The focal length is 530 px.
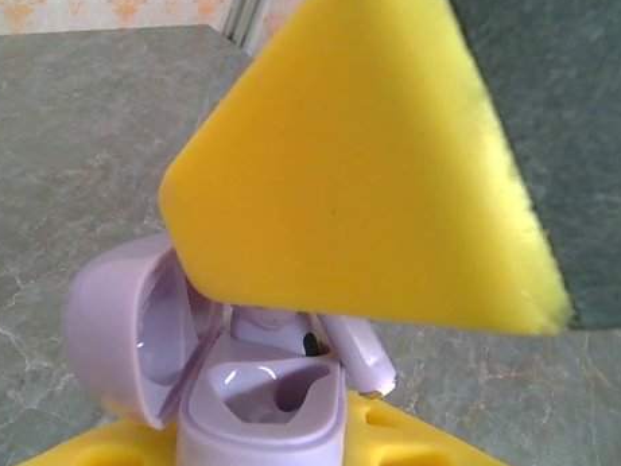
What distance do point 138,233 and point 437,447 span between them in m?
0.37

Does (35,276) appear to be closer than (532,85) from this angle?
No

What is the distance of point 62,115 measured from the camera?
471 millimetres

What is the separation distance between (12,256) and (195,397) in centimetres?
33.4

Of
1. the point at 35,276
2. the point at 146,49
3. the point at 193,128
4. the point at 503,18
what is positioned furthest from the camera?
the point at 146,49

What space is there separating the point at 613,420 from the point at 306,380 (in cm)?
51.2

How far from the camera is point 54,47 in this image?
1.802 feet

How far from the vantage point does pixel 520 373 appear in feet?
1.58

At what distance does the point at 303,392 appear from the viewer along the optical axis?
0.240 feet

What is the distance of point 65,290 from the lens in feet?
1.11

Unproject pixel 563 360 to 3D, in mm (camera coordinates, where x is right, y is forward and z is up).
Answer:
(237, 523, -120)

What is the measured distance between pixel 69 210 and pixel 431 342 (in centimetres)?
31.5

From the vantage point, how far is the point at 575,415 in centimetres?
47.2

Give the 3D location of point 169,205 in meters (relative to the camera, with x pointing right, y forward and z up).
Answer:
(-0.016, 0.059, 0.003)

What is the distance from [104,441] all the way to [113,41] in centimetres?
64.1

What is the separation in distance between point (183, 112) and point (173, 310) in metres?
0.52

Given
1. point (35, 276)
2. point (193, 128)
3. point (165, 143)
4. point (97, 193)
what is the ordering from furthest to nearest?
1. point (193, 128)
2. point (165, 143)
3. point (97, 193)
4. point (35, 276)

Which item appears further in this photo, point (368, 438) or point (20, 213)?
point (20, 213)

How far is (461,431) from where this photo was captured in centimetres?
40.1

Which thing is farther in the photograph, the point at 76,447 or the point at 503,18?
the point at 76,447

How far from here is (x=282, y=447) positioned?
0.180 feet

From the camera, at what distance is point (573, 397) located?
48.7 centimetres

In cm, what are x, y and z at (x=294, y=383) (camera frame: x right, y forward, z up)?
(-0.2, 7.3, -2.1)
